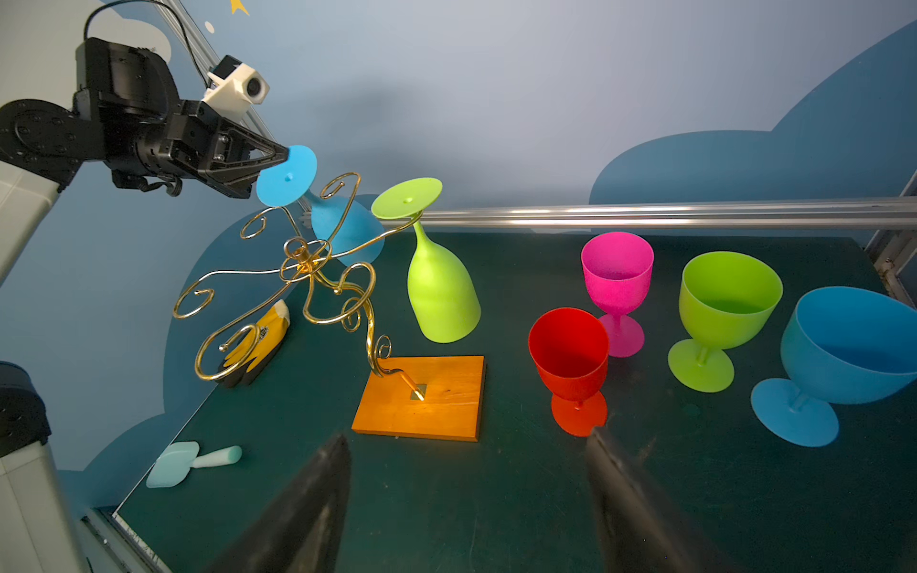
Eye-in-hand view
Moving sideways at a steady speed, the pink goblet at column 616, row 253 would exit the picture quickest by heading which way, left or right?
=> Right
Which half of the frame is the better place to drop a tool that must not touch the pink goblet at column 616, row 253, right or left?
=> Left
